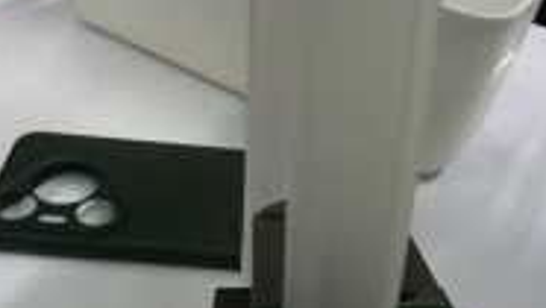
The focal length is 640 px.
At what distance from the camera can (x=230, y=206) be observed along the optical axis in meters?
0.292

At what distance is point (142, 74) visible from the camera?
38.8 cm

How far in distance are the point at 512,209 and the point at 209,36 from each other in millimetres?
188

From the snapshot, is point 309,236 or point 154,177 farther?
point 154,177

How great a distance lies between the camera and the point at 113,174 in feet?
0.983

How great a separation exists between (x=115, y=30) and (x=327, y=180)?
371mm

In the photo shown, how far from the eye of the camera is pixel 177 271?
26.9 centimetres

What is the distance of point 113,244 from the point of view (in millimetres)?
265

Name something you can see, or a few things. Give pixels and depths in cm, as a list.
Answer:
- black phone case [124,200]: 28.4 cm

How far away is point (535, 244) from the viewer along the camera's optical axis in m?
0.309

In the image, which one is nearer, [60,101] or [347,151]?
[347,151]

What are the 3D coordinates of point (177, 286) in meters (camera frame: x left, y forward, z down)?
(0.040, 0.263, 0.055)

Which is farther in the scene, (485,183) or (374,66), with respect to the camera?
(485,183)

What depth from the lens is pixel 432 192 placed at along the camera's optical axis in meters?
0.332

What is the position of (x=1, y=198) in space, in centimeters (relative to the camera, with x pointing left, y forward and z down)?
(11.9, 27.7, 1.9)

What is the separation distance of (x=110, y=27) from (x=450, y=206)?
0.236 m

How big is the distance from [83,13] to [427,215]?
0.833 feet

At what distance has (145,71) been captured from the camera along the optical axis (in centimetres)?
39.2
